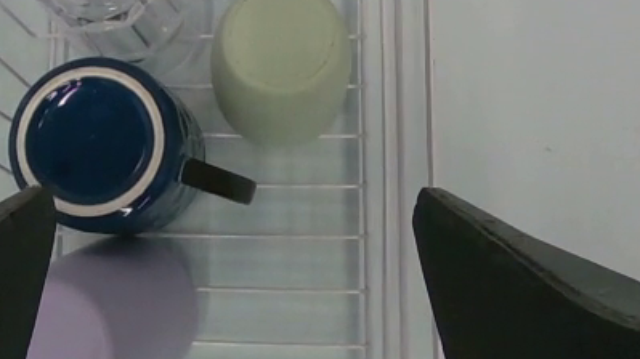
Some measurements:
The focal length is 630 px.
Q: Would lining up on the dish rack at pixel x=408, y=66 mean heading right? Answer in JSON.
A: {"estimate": true}
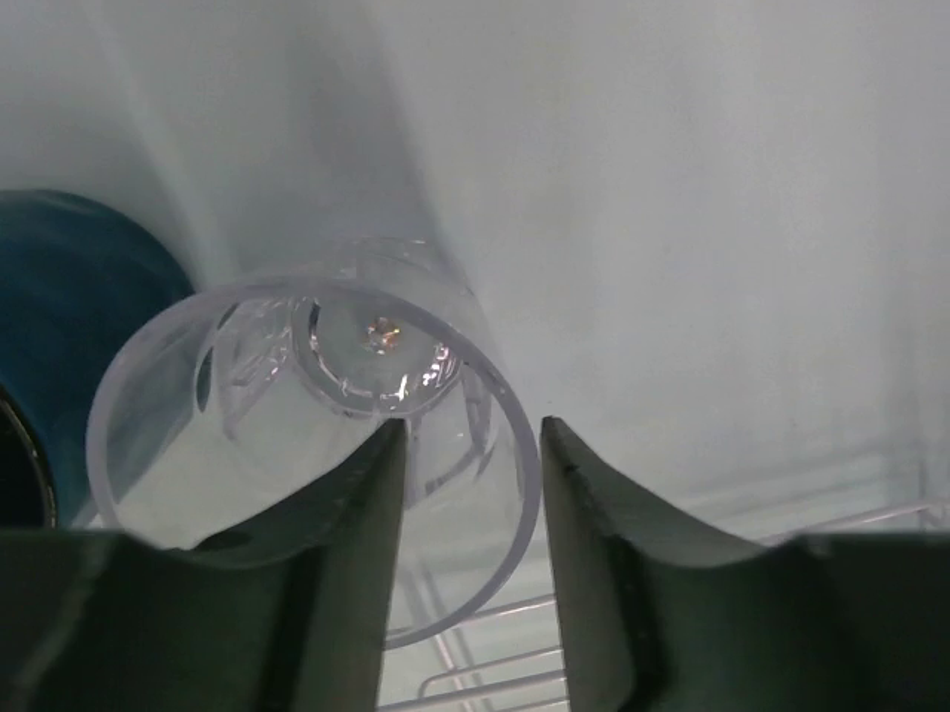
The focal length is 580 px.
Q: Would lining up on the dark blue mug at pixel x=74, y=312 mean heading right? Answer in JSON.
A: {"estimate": false}
